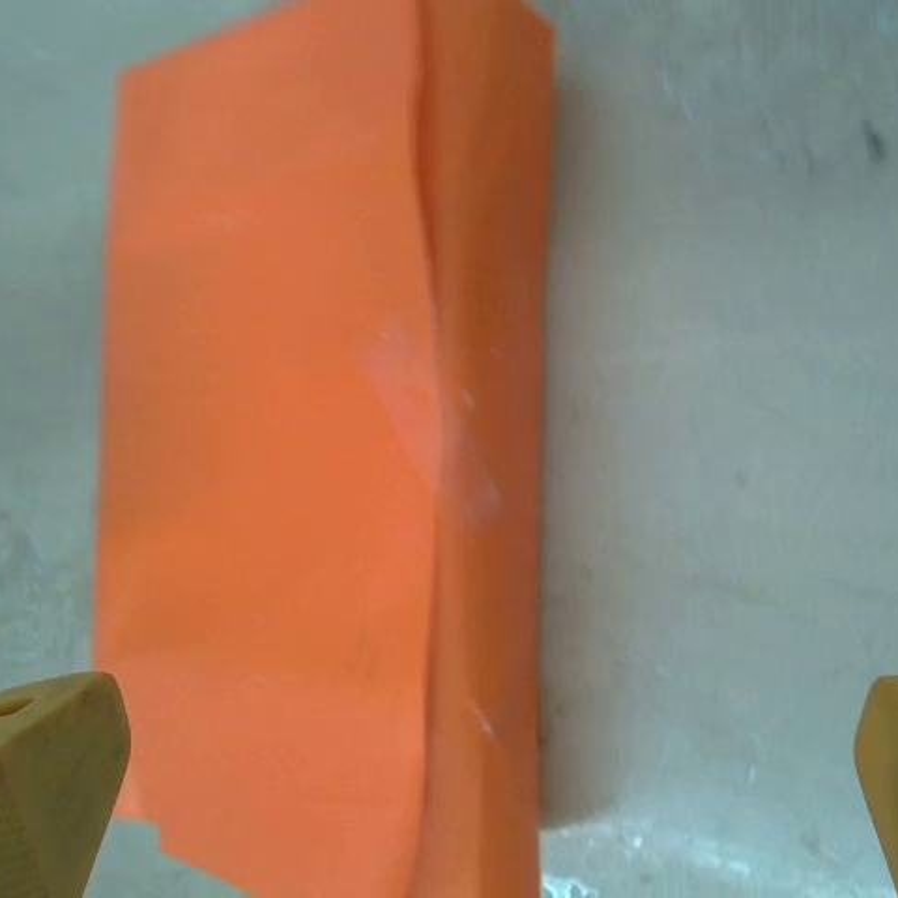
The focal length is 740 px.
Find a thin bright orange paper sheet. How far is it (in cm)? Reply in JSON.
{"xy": [317, 569], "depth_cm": 21.4}
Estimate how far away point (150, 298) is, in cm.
25.7
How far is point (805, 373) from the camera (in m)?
0.223
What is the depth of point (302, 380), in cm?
22.0
